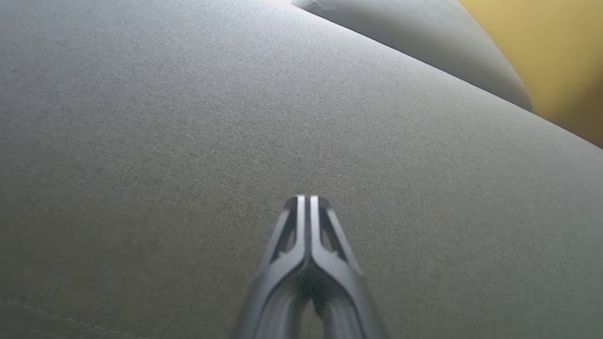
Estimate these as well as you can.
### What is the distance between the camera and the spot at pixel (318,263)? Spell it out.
Eight centimetres.

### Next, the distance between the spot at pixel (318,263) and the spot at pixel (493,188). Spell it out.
Twenty-nine centimetres.

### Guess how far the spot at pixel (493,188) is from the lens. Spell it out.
Thirty-two centimetres.

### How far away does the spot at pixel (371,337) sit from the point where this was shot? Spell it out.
Six centimetres.

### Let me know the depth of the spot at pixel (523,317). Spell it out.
Twenty-four centimetres.

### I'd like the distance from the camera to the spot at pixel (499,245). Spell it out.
Twenty-seven centimetres.

